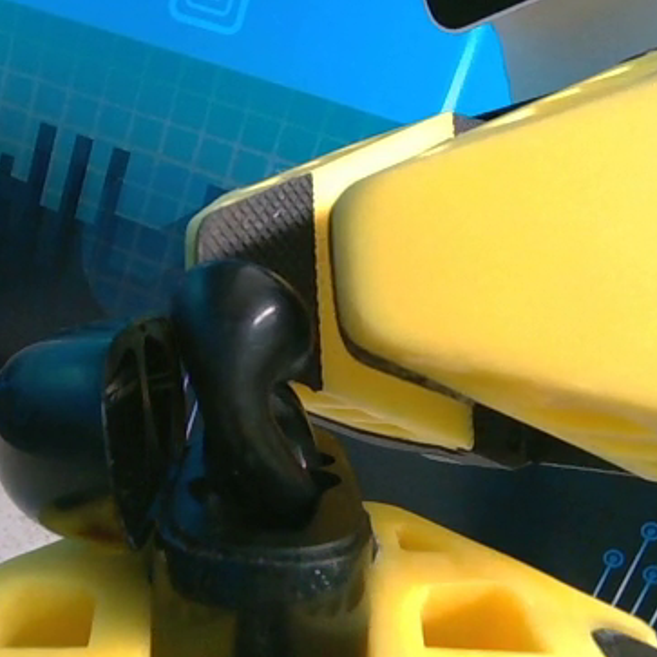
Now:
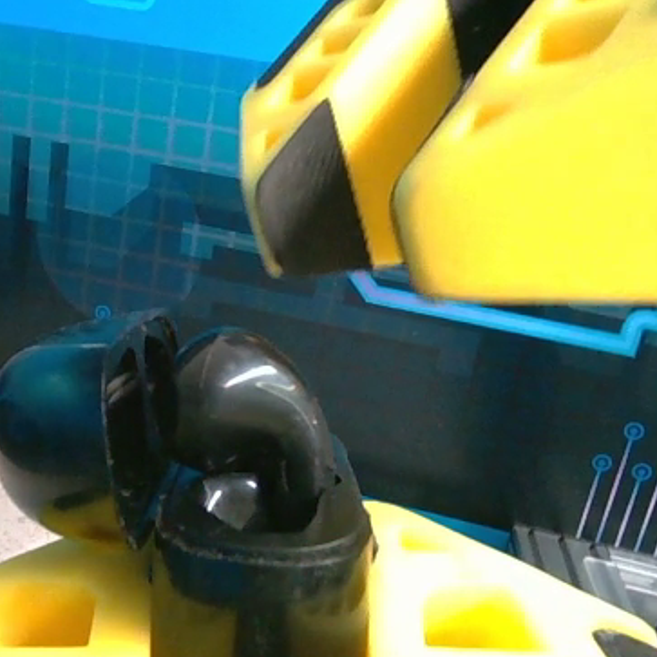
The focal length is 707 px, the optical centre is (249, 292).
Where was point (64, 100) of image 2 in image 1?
[133, 109]
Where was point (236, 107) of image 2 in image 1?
[302, 143]
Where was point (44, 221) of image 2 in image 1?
[91, 224]
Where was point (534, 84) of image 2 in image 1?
moved
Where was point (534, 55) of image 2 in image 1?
moved
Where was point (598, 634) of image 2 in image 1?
on the gripper
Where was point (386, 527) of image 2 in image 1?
on the gripper
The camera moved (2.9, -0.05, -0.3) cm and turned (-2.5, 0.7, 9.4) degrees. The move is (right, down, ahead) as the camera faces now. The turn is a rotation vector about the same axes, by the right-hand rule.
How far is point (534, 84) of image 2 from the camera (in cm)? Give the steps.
In image 1: it moved, so can't triangulate
Depth by eye: about 7.7 cm
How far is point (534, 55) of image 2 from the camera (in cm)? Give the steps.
In image 1: it moved, so can't triangulate
Depth by eye: about 8.4 cm
